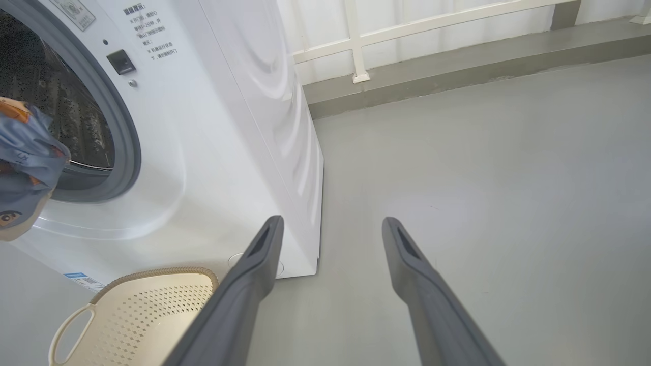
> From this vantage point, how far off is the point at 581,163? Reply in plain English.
Measured from the camera, the point at 581,163 is 571 millimeters away.
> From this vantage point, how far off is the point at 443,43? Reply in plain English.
Measured from the camera, the point at 443,43 is 1105 millimeters away.
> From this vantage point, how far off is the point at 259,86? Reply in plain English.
Measured from the camera, the point at 259,86 is 361 millimeters away.
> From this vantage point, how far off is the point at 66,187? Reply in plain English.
Measured from the camera, the point at 66,187 is 396 millimeters away.
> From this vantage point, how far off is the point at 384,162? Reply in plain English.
Measured from the camera, the point at 384,162 is 764 millimeters away.
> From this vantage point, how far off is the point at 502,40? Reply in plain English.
Measured from the camera, the point at 502,40 is 1064 millimeters away.
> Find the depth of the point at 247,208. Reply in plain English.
The estimated depth of the point at 247,208 from the camera is 378 millimeters.
